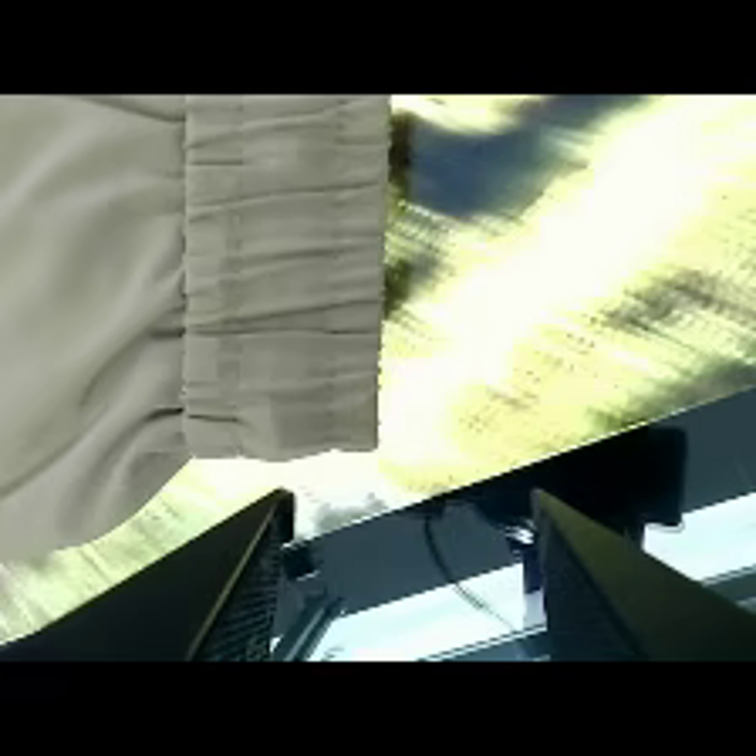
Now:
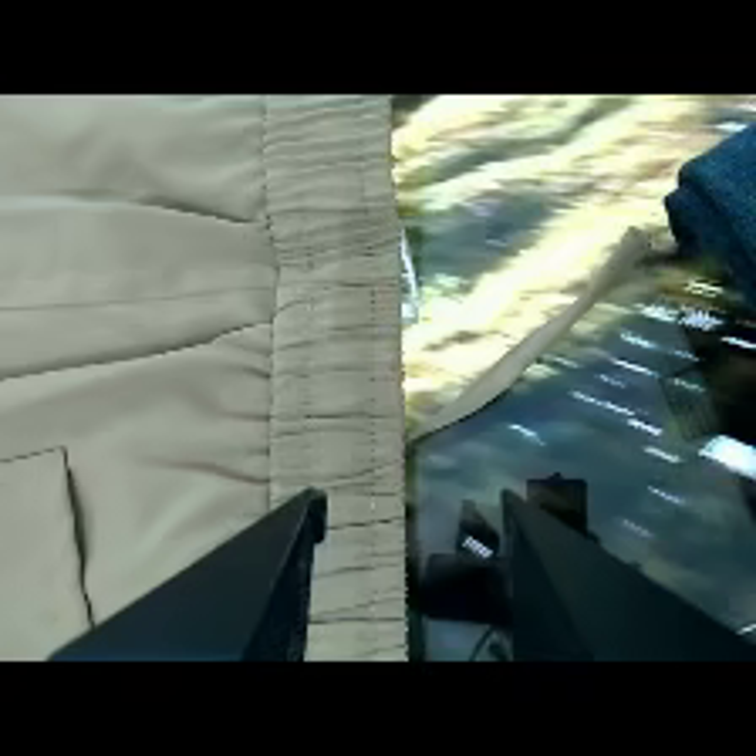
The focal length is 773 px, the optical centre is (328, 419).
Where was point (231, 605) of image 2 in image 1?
on the gripper
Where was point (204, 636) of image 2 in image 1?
on the gripper
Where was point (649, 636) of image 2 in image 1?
on the gripper
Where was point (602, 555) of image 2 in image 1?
on the gripper
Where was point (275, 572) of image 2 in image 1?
on the gripper
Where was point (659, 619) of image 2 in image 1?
on the gripper
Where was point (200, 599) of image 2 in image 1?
on the gripper
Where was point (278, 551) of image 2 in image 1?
on the gripper
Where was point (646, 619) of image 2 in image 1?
on the gripper
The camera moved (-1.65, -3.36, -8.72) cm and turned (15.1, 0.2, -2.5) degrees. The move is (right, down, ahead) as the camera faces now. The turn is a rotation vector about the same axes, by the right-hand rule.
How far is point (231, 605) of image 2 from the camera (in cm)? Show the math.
In image 1: it moves with the camera, so can't triangulate
Estimated depth ≈ 11.2 cm
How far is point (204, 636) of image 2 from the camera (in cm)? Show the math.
In image 1: it moves with the camera, so can't triangulate
Estimated depth ≈ 10.3 cm
